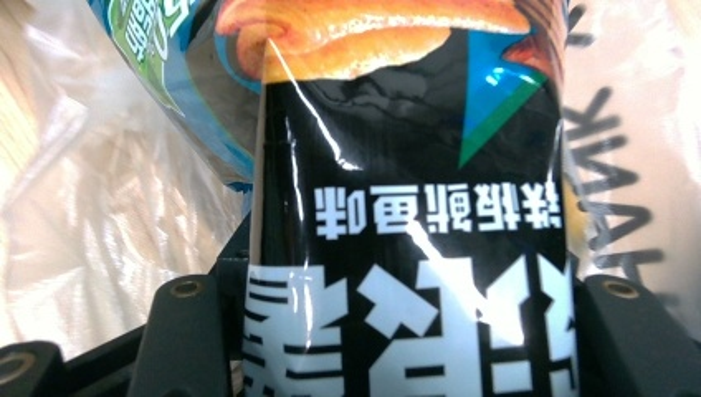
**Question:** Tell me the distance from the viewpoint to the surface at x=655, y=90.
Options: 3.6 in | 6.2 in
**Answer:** 6.2 in

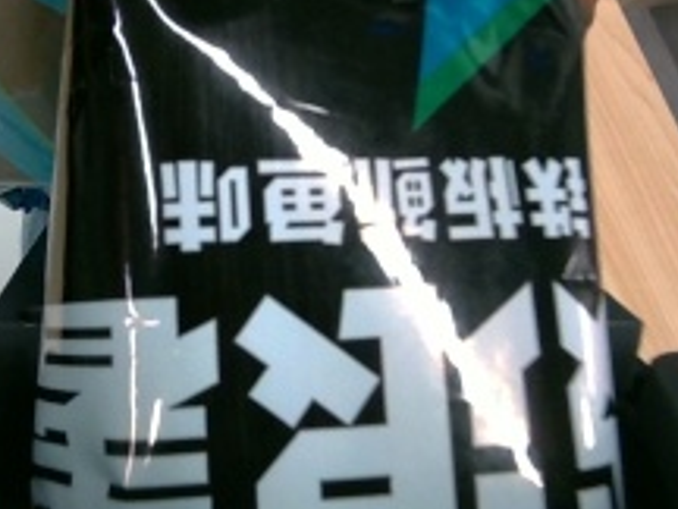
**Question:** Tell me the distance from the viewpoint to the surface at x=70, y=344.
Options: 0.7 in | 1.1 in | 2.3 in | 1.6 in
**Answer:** 2.3 in

